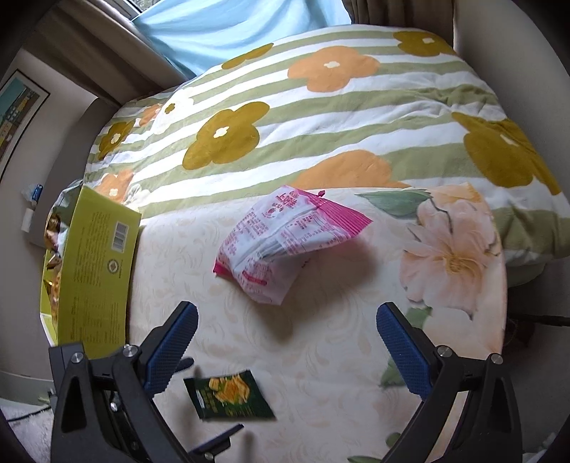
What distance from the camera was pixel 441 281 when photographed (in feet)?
0.450

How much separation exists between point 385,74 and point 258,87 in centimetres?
40.5

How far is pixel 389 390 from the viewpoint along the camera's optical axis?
0.128 m

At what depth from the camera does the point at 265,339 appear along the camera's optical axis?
0.179 metres

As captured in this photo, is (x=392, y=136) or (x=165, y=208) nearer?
(x=392, y=136)

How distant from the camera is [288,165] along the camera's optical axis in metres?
0.445

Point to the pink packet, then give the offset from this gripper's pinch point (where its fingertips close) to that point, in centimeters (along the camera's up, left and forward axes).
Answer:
(285, 242), offset (3.7, 0.1, 2.3)

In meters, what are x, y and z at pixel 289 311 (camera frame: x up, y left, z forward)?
(-0.057, -0.004, 0.179)

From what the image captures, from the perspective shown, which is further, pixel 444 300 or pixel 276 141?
pixel 276 141

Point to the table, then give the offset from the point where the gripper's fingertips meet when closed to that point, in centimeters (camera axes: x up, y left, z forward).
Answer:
(338,342), offset (-4.1, -4.1, 2.7)

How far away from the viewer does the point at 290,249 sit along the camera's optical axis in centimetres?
14.8

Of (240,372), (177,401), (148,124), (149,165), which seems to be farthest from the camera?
(148,124)

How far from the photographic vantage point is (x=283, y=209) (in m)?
0.184

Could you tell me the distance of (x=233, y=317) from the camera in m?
0.197

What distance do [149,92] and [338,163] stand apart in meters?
1.566

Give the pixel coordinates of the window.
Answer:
[228, 32]

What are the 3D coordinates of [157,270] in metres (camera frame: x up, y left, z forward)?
(-0.035, 0.171, 0.257)

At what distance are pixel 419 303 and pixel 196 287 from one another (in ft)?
0.710

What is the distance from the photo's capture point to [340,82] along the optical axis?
0.471 m

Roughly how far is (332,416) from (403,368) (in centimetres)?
10.9
